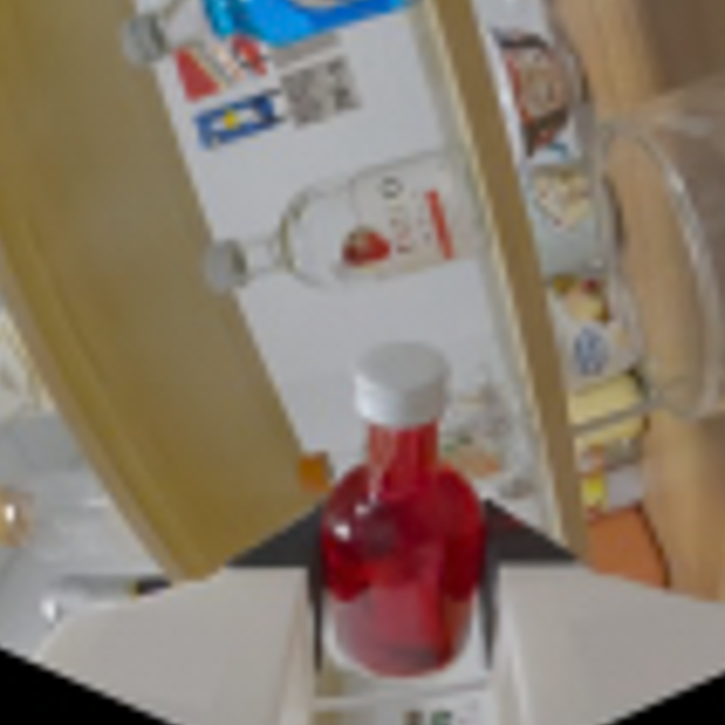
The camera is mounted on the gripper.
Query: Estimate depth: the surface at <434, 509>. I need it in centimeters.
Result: 10.9 cm
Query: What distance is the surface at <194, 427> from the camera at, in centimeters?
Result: 29.5 cm
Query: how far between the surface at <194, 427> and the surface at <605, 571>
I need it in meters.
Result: 0.628 m
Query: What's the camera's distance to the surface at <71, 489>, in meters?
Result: 0.280 m
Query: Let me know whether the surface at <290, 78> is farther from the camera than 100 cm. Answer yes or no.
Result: yes
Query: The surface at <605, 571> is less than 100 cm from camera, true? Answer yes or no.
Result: yes
